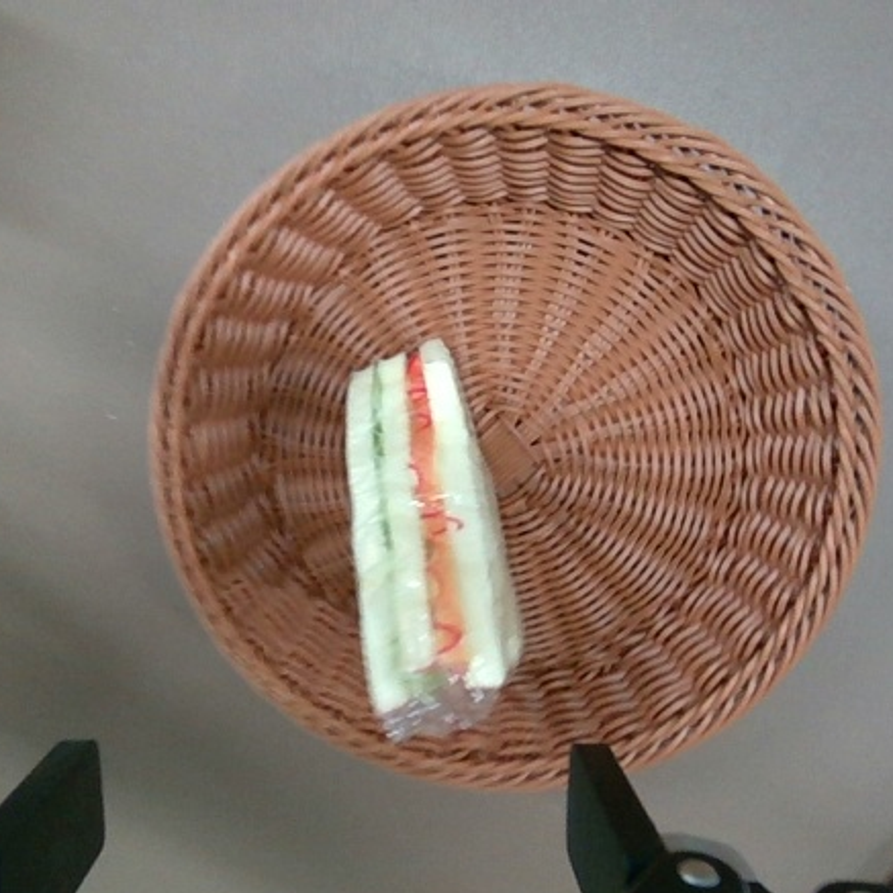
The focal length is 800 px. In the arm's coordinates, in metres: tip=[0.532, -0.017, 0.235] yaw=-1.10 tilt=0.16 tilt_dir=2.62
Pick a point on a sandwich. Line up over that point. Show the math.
Sandwich: at (434, 536)
Going straight down, the gripper lands at: (411, 556)
Gap right in the image: about 0.008 m
Gap up in the image: about 0.006 m
Image right, in the arm's axes = (cos(yaw), sin(yaw)) = (cos(-1.10), sin(-1.10)) = (0.454, -0.891)
Image up, in the arm's axes = (-sin(yaw), cos(yaw)) = (0.891, 0.454)
Move = gap right * image right + gap up * image up = 0.008 * (0.454, -0.891) + 0.006 * (0.891, 0.454) = (0.009, -0.004) m
New position = tip + move = (0.532, -0.017) + (0.009, -0.004) = (0.541, -0.021) m
Length of the move = sqrt(0.009^2 + (-0.004)^2) = 0.010 m
Lined up already (within 0.02 m)? 0.010 < 0.02, so yes
